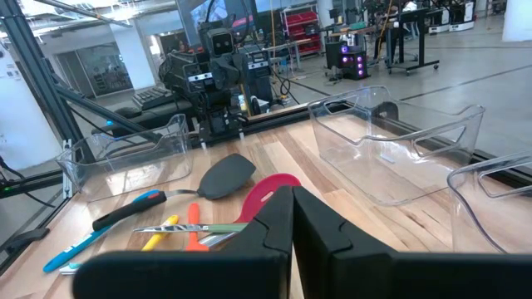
Which side of the handle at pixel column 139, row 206, left or right as the camera sees it, would you poke so that it slides farther from the black-handled turner? right
From which side should air be blown at the handle to move it away from the photo's middle, right or left? right
